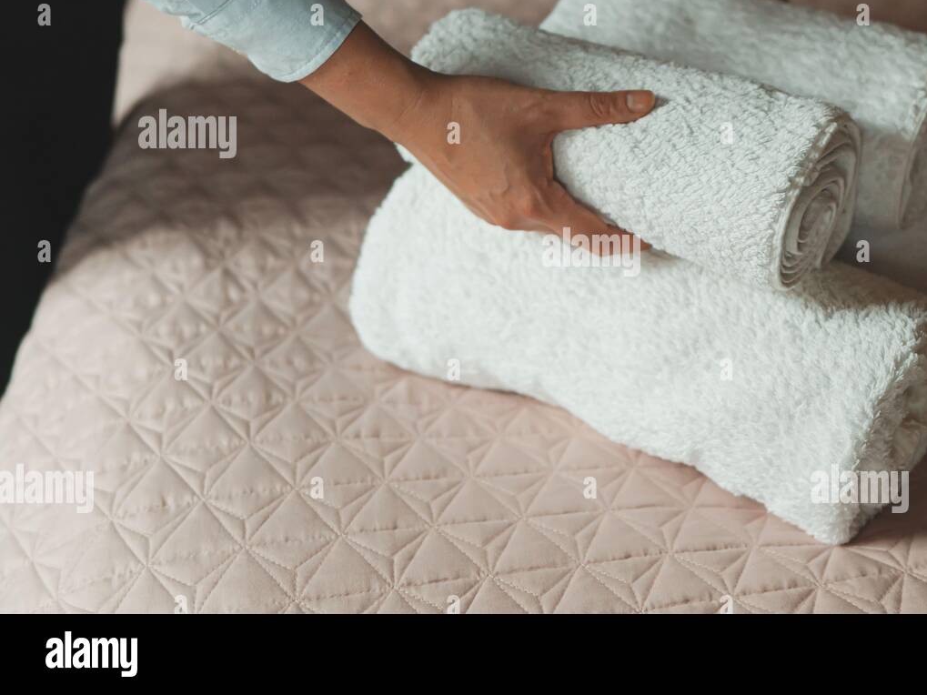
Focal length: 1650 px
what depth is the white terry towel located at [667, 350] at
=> About 904 mm
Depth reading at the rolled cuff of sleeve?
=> About 855 mm
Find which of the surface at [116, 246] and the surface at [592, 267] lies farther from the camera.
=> The surface at [116, 246]
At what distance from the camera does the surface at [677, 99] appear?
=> About 853 mm
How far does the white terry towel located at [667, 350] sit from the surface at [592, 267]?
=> About 62 mm
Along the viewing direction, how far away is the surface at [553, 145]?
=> About 867 mm
